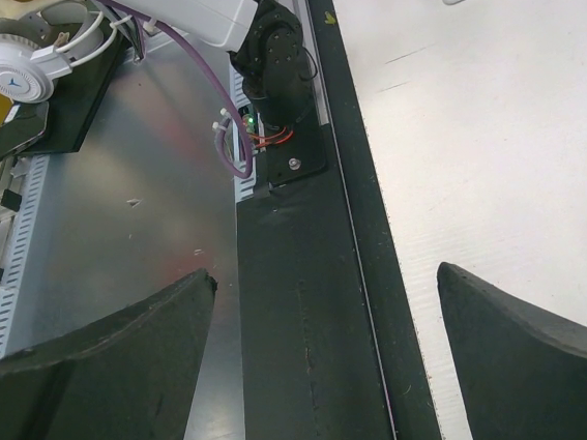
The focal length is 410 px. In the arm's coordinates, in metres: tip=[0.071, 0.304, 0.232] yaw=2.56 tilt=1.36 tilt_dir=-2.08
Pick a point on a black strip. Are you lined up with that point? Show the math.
Black strip: pixel (418, 435)
Spot straight below the gripper: (415, 362)
Error right in the image ≈ -0.003 m
Error up in the image ≈ -0.054 m
Image right, in the arm's axes = (cos(yaw), sin(yaw)) = (cos(2.56), sin(2.56)) = (-0.836, 0.549)
Image up, in the arm's axes = (-sin(yaw), cos(yaw)) = (-0.549, -0.836)
Move = error right × image right + error up × image up = -0.003 × (-0.836, 0.549) + (-0.054) × (-0.549, -0.836) = (0.032, 0.043) m
New position = tip + move = (0.071, 0.304) + (0.032, 0.043) = (0.103, 0.347) m
Distance to move = √(0.032² + 0.043²) = 0.054 m
Lined up (within 0.02 m)? 0.054 ≥ 0.02, so no
